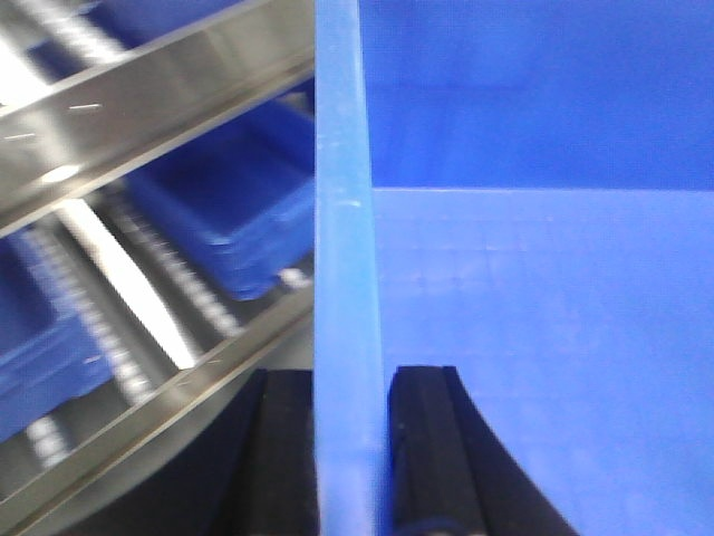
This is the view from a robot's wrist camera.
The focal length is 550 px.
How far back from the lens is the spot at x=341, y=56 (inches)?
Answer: 7.5 in
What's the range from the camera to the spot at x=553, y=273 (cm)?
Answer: 31.6 cm
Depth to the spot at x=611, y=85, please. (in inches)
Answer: 10.9 in
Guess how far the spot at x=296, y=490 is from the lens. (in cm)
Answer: 8.0 cm
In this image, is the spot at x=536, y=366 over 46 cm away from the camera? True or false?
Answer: false
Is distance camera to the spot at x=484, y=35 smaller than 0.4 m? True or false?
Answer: true
